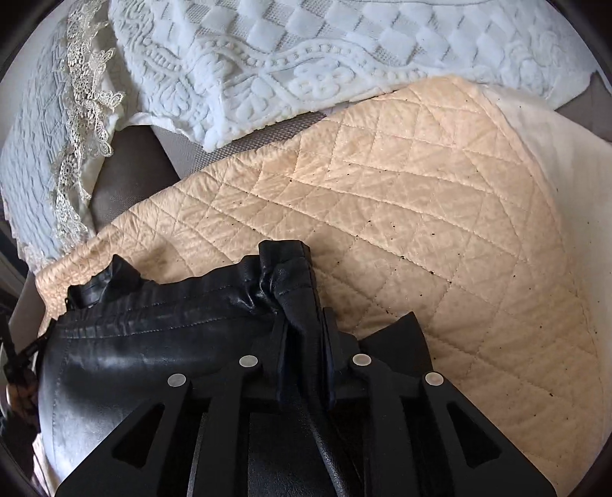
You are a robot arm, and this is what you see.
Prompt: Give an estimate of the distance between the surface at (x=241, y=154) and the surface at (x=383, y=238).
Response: Measured point to point, the surface at (x=241, y=154) and the surface at (x=383, y=238) are 146 millimeters apart.

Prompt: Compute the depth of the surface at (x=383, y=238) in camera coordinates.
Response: From where the picture was taken, the surface at (x=383, y=238) is about 122 millimeters away.

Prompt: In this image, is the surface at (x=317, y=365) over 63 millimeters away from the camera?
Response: Yes

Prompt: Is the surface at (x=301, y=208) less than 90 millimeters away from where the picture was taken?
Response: No

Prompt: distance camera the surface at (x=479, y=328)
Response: The z-distance from the camera to the surface at (x=479, y=328) is 77 millimeters.

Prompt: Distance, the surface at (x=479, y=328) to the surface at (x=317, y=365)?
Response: The surface at (x=479, y=328) and the surface at (x=317, y=365) sit about 72 millimeters from each other.

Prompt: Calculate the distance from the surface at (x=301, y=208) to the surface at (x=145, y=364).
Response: The straight-line distance between the surface at (x=301, y=208) and the surface at (x=145, y=364) is 156 millimeters.

